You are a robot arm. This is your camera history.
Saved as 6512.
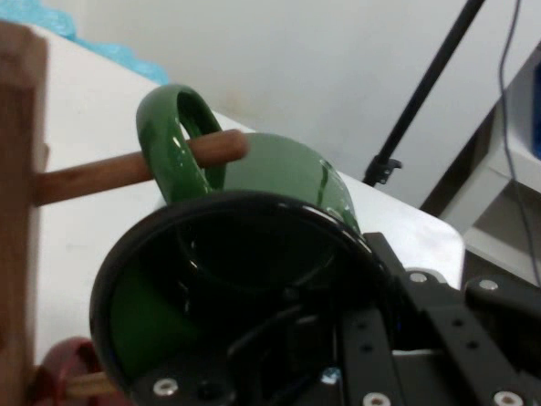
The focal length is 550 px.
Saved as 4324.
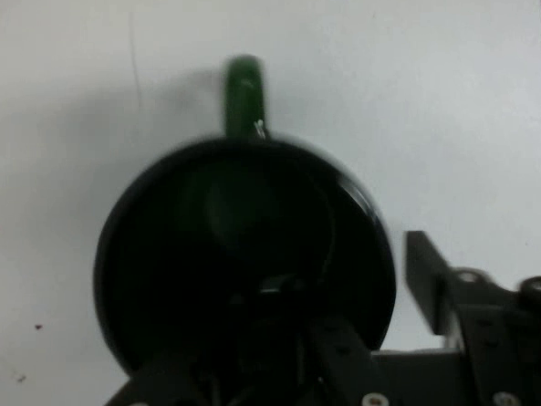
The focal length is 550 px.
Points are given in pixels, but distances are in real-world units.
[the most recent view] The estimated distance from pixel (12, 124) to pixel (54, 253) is 59 mm.
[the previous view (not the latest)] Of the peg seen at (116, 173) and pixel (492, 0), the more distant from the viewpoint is pixel (492, 0).
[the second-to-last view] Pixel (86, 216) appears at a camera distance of 499 mm.
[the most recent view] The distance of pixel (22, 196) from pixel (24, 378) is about 86 mm.
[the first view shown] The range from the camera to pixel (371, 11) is 931 mm.
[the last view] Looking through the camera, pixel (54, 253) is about 250 mm away.
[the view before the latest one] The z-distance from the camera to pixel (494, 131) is 1078 mm.
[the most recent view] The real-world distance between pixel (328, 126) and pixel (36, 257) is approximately 143 mm.
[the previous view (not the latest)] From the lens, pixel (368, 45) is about 968 mm away.
